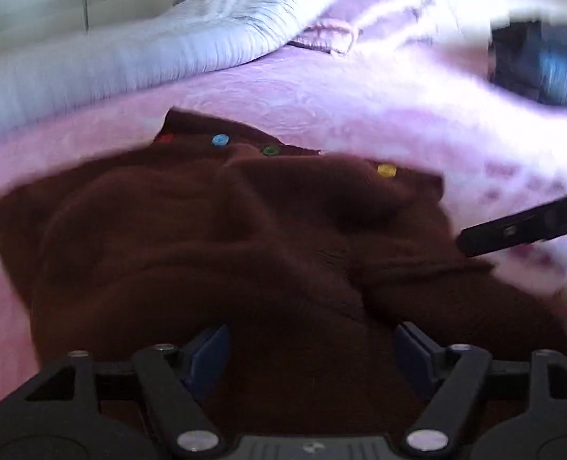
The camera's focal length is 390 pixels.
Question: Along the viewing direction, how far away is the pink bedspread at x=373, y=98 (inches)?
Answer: ~23.9 inches

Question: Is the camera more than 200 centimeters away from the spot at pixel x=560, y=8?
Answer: no

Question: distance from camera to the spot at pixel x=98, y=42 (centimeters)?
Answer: ~66.5 centimeters

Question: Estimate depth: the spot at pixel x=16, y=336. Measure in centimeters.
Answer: ~20.6 centimeters

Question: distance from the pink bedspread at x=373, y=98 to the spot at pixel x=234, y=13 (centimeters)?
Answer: ~51.1 centimeters

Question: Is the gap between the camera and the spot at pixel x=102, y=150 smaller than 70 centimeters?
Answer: yes

